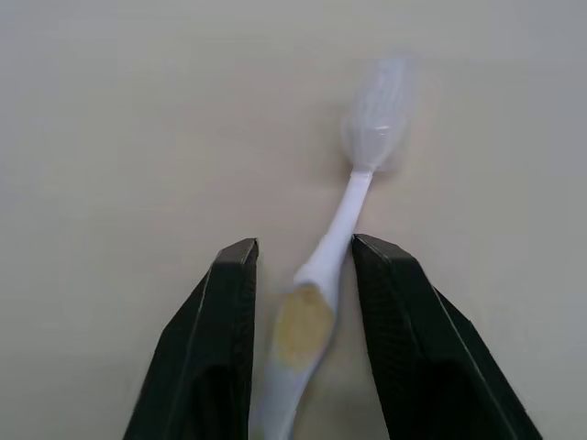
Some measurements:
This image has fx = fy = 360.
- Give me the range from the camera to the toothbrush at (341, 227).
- 9.5 centimeters
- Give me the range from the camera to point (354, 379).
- 8.5 centimeters
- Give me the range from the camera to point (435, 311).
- 6.3 centimeters
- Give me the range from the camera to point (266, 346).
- 8.5 centimeters
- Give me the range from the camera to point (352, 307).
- 8.8 centimeters
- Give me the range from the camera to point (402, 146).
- 11.1 centimeters
